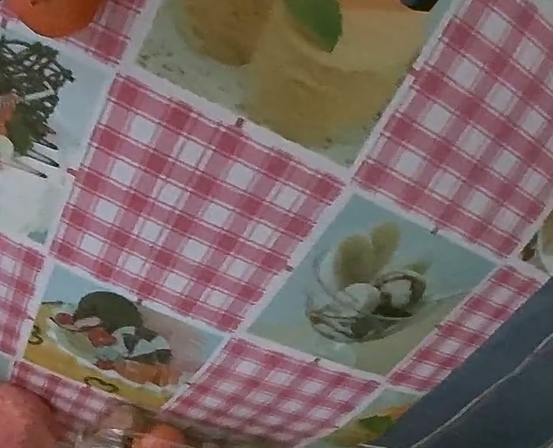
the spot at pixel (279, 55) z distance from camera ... 195 millimetres
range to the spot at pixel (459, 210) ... 245 millimetres
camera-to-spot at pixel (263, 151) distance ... 221 millimetres
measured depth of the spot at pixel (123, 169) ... 224 millimetres
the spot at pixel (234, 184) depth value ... 231 millimetres
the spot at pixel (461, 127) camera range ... 218 millimetres
